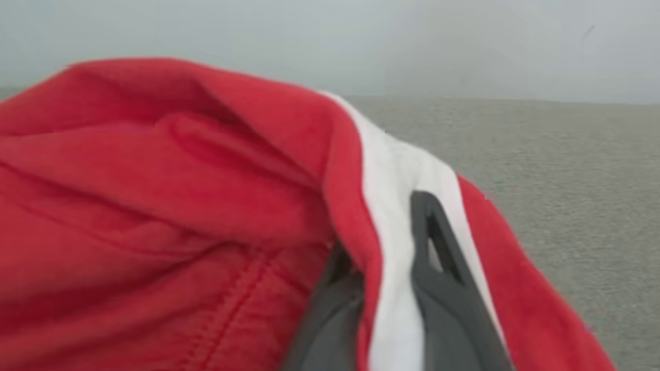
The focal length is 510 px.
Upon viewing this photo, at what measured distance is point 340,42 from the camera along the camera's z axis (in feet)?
1.46

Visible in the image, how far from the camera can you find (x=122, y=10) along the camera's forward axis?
40.6 centimetres

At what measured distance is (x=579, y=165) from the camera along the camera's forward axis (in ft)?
0.87

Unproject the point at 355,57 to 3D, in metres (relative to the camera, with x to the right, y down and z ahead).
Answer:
(0.022, -0.116, 0.458)

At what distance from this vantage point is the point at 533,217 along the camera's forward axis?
0.23 m

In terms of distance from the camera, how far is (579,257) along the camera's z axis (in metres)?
0.21

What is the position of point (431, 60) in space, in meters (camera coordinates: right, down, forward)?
(0.092, -0.115, 0.458)

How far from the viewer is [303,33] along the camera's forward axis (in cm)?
44.0

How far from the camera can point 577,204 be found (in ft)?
0.79

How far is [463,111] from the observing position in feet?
0.99

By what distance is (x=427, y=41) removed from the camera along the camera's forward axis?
0.45 metres

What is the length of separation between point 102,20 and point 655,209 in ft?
1.34

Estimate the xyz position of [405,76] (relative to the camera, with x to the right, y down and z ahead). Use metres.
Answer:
(0.069, -0.102, 0.468)

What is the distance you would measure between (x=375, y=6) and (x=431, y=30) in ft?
0.18
